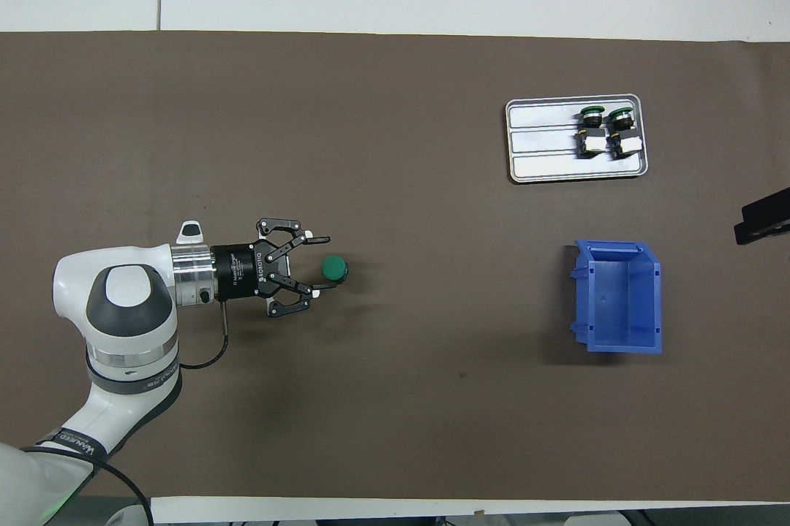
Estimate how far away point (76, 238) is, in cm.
84.7
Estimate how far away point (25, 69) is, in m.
0.881
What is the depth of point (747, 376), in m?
0.838
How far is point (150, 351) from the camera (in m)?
0.546
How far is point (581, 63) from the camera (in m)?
0.886
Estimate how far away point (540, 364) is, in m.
0.842
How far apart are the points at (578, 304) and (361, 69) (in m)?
0.549
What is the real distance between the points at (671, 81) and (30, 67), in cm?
112.7
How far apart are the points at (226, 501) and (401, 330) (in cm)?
40.0
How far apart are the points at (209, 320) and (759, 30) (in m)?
1.091
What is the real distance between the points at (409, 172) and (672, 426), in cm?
61.4
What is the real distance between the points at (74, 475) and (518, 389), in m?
0.639
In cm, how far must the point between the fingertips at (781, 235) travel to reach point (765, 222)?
10.0
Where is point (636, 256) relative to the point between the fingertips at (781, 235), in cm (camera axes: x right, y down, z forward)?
1.0, 1.8, 30.3
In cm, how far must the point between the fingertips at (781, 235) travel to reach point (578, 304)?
34.1
